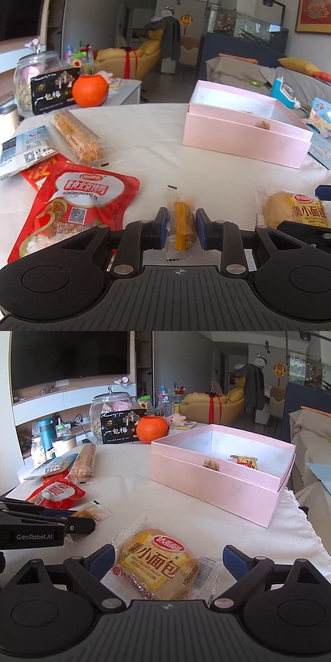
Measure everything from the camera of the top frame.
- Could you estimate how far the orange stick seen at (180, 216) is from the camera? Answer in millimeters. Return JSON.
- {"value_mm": 139}
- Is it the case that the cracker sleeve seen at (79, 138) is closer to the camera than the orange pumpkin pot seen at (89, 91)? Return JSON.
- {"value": true}
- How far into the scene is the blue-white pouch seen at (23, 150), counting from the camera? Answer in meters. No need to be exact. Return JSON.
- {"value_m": 0.19}
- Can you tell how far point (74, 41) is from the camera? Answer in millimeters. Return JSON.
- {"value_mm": 2620}
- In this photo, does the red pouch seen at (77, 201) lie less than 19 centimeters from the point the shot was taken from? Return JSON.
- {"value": true}
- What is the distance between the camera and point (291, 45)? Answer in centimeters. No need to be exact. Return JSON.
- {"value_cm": 150}
